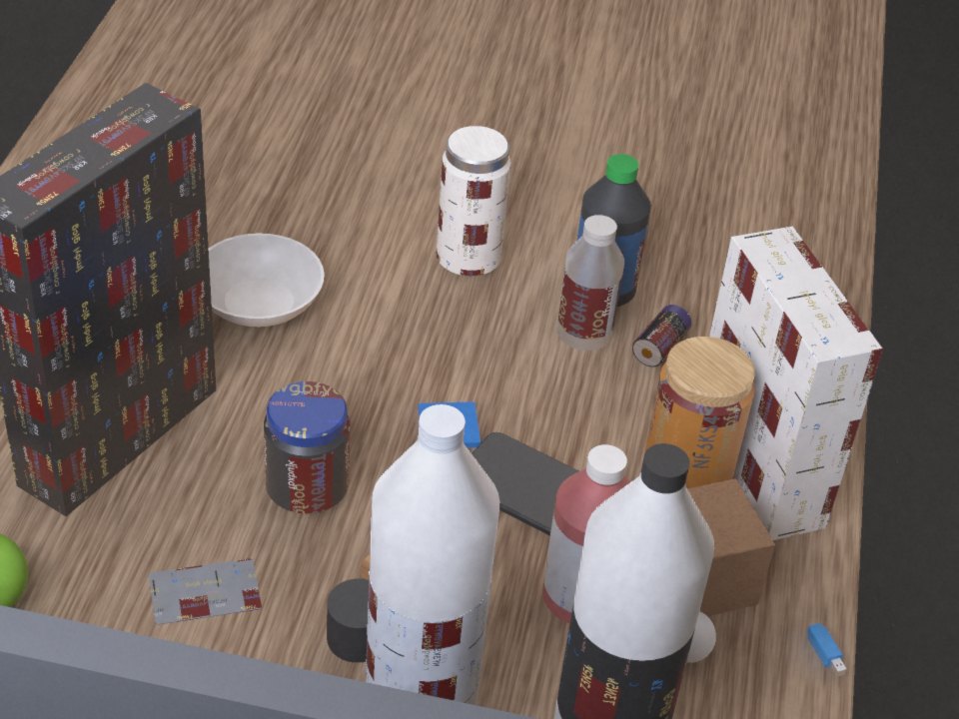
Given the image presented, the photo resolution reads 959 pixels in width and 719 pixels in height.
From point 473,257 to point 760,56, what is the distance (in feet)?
1.842

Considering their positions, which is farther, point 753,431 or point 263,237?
point 263,237

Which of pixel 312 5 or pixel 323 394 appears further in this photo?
pixel 312 5

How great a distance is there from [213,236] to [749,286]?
0.586 metres

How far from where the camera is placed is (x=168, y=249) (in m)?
1.377

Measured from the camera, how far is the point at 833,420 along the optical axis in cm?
136.8

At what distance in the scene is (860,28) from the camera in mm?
2080

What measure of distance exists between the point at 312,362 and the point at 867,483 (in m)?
1.188

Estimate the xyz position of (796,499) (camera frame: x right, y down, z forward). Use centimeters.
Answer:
(27.0, 11.9, 142.7)

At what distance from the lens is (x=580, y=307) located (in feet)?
5.193

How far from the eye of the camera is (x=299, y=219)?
173.4cm

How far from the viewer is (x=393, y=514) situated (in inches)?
44.40

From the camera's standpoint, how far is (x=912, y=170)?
3081 millimetres

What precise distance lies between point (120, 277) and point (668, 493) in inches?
19.75

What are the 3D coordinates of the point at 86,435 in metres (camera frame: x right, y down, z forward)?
(-0.326, 0.063, 1.395)

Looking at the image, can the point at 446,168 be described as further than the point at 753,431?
Yes

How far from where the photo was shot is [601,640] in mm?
1163
